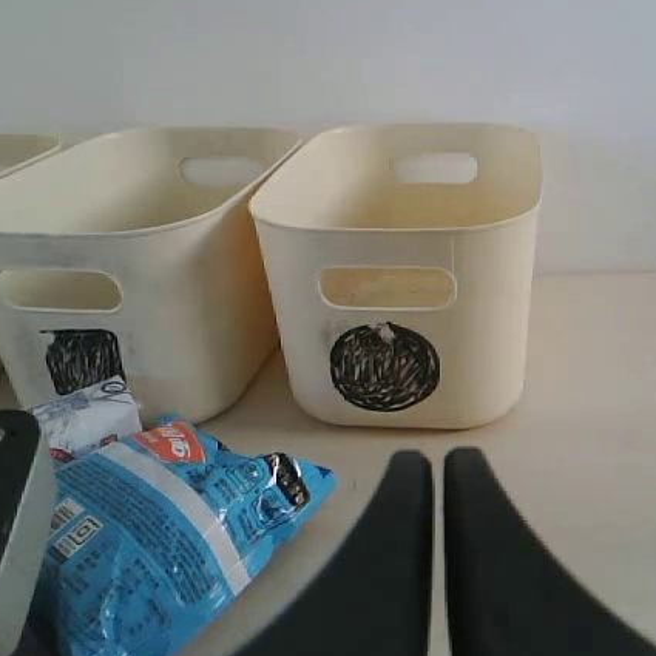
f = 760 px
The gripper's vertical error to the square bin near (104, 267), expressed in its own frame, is 6.3 centimetres down.
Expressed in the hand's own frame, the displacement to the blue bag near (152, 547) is 12.3 centimetres to the left, 14.5 centimetres down and 17.3 centimetres forward.
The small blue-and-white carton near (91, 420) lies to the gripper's left.
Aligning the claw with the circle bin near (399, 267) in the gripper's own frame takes 2.0 centimetres to the left and 6.1 centimetres down.
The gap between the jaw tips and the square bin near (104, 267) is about 36.7 centimetres.
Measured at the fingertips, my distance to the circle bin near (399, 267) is 31.0 centimetres.
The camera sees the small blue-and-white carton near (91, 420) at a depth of 41.4 centimetres.
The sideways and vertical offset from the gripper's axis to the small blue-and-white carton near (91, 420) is 18.6 centimetres to the left and 13.5 centimetres down.
